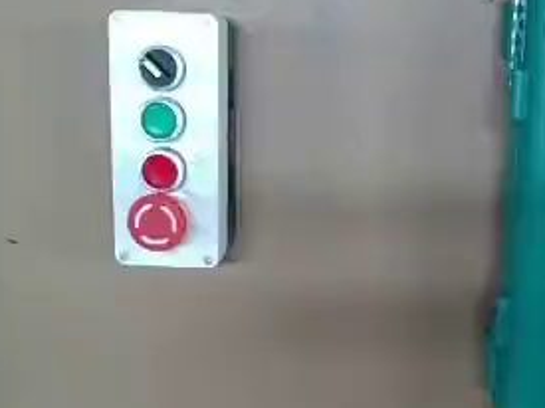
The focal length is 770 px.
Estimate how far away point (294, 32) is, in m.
0.56
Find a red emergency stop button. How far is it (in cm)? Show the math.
Pixel: (159, 216)
Endpoints: (127, 221), (189, 221)
Size in the image = 189 − 127 = 62 px
Actual size ≈ 4.0 cm
Distance = focal length × actual size ÷ size in the image = 770 × 4.0 ÷ 62 = 49.7 cm
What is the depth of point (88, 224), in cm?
58.8
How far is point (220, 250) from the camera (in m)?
0.53
